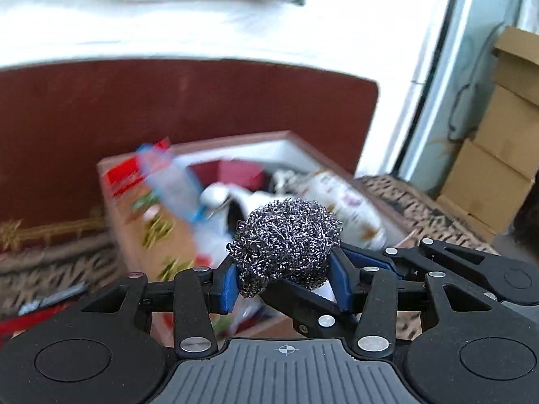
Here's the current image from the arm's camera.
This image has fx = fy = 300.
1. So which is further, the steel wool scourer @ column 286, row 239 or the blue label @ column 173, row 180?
the blue label
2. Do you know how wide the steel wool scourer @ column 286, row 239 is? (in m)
0.053 m
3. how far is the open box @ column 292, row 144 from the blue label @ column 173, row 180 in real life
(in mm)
224 mm
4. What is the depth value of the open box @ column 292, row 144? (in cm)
48.0 cm
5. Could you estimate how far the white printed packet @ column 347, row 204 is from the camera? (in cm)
32.9 cm
